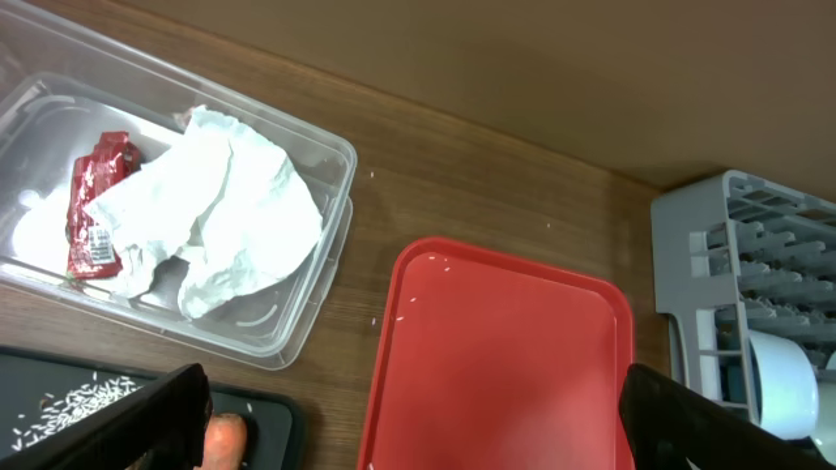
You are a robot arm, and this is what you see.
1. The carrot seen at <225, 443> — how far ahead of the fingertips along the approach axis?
around 15.1 cm
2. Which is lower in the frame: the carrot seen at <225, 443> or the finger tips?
the carrot seen at <225, 443>
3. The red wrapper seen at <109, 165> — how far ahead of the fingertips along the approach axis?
around 28.2 cm
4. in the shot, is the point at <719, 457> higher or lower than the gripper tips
lower
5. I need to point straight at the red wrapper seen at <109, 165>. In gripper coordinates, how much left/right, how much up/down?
26.8 cm to the left and 3.2 cm down
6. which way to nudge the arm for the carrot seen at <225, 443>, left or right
left
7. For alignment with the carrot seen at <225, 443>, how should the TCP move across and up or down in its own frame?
15.0 cm to the left and 21.6 cm down
